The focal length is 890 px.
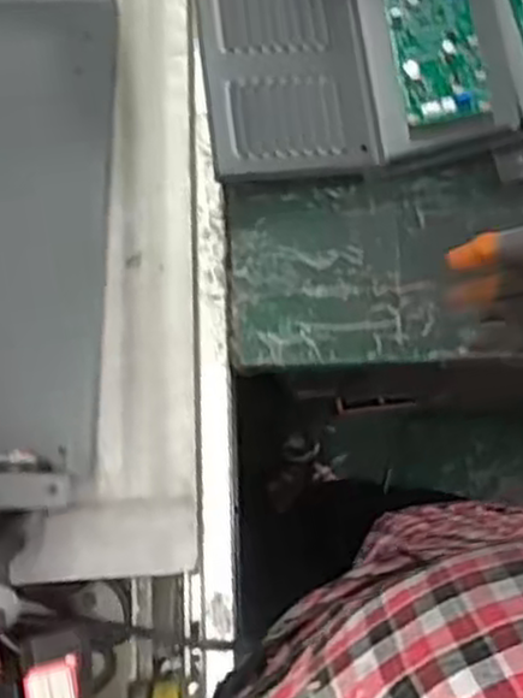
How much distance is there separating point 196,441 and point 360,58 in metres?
0.305

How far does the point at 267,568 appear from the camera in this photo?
1323 millimetres

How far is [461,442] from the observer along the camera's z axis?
4.540 feet

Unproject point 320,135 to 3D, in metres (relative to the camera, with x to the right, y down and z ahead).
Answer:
(0.043, -0.154, 0.629)

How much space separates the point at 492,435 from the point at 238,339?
0.833 m

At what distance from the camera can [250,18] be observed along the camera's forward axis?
0.643 m

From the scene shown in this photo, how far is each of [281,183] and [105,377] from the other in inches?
7.41

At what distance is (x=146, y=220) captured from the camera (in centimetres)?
65.2

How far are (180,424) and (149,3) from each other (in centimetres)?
33.1

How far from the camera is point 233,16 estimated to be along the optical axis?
641 mm

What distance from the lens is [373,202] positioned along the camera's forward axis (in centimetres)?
64.3

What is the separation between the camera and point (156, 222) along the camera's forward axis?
0.650 m

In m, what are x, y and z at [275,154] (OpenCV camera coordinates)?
(0.011, -0.138, 0.621)

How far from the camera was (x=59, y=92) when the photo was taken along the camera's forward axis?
2.234 feet

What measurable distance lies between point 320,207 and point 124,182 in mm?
147

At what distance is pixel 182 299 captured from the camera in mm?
636

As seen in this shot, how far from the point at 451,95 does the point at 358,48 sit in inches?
3.57

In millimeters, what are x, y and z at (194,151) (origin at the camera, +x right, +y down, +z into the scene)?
(-49, -148, 659)
